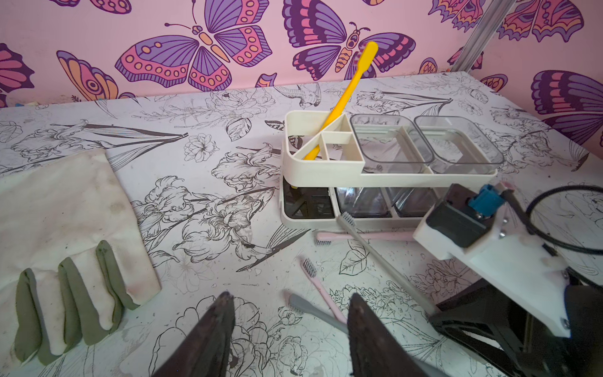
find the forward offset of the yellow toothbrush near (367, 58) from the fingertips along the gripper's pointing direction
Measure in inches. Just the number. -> 6.8
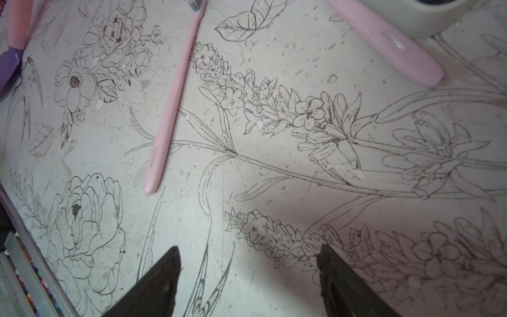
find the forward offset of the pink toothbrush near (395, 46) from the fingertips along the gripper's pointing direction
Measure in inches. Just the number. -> 2.6
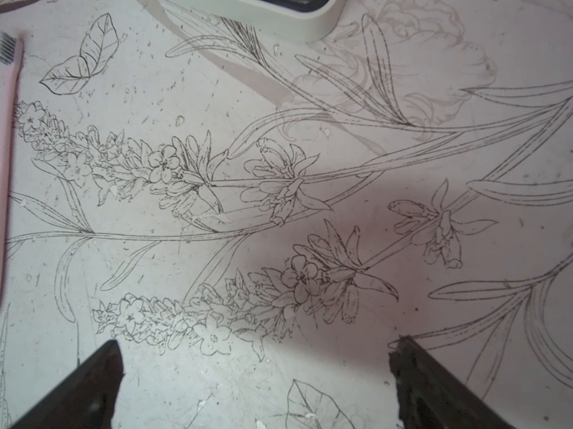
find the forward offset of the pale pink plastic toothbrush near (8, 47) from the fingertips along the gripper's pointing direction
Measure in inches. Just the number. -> 6.1
